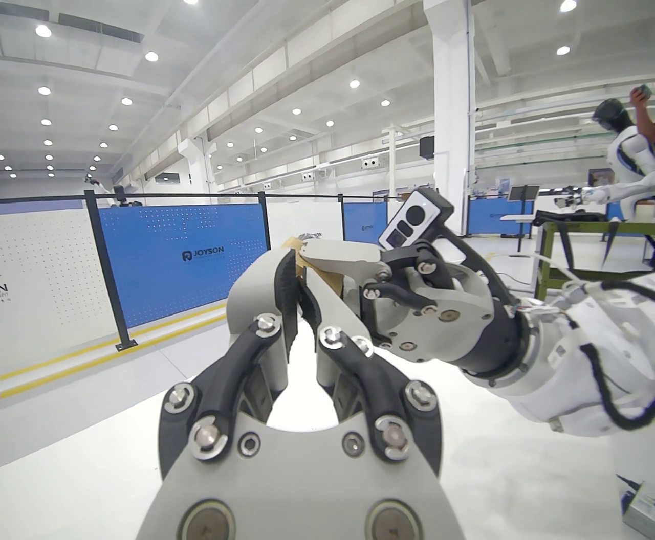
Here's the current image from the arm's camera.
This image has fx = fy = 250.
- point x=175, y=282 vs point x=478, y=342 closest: Point x=478, y=342
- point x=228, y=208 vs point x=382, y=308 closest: Point x=382, y=308
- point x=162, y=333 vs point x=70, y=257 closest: Point x=70, y=257
